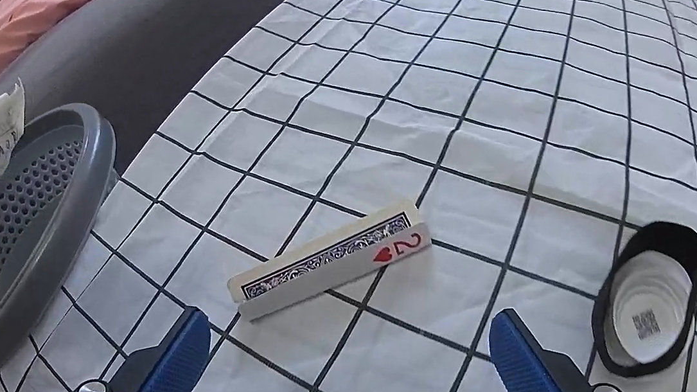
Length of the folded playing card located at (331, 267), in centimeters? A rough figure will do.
It's about 8 centimeters long.
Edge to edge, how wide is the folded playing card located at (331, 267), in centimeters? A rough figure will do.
I'd say 2 centimeters.
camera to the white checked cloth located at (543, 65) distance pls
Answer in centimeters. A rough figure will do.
22 centimeters from the camera.
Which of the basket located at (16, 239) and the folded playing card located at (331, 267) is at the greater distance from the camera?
Probably the basket.
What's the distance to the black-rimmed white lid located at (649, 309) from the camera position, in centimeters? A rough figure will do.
12 centimeters or so.
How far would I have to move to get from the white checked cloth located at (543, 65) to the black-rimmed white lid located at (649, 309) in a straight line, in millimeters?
My estimate is 165 millimeters.
